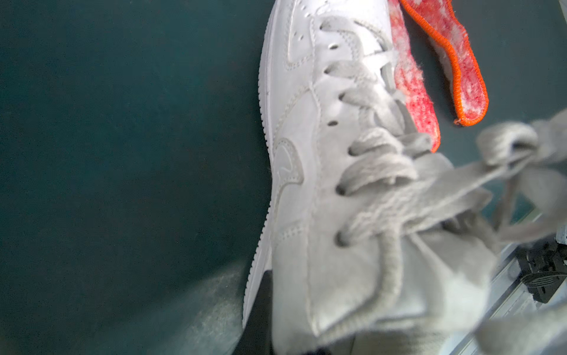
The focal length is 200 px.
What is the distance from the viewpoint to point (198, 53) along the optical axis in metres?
0.151

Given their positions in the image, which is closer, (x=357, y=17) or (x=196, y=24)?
(x=357, y=17)

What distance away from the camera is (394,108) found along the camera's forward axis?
0.291 feet

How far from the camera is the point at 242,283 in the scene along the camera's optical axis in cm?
14.8

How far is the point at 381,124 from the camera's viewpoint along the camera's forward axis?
0.272ft

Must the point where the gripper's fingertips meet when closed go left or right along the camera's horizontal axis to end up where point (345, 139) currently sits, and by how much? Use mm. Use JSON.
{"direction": "right", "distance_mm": 26}

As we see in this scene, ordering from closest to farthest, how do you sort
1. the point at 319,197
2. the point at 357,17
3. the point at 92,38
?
the point at 319,197 < the point at 357,17 < the point at 92,38

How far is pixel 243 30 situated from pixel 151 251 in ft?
0.559

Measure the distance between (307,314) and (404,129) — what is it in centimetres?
7.7

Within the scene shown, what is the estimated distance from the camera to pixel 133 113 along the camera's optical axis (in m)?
0.135

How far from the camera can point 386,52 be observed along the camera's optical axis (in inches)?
4.23

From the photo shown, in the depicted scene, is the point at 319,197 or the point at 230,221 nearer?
the point at 319,197

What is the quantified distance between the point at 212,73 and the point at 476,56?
1.092 ft

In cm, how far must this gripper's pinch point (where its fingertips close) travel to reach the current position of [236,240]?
6.3

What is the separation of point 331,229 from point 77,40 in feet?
0.622

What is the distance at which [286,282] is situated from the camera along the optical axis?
0.072 metres

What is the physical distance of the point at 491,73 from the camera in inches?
10.43

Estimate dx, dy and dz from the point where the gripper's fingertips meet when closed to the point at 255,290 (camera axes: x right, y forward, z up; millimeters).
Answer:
(-15, 18, -12)

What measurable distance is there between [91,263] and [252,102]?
5.78 inches

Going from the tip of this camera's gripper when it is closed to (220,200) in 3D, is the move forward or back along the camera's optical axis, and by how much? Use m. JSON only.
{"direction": "forward", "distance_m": 0.052}

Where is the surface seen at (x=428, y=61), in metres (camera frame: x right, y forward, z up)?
(0.171, 0.230, 0.122)

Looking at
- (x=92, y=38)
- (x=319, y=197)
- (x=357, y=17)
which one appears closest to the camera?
(x=319, y=197)

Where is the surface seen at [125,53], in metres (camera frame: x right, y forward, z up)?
(-0.107, 0.137, 0.078)

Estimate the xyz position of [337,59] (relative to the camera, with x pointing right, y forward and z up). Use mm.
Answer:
(28, 99, 53)

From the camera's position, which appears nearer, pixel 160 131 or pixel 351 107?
pixel 351 107

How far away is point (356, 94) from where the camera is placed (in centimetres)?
8.8

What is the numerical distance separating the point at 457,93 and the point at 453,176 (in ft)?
0.783
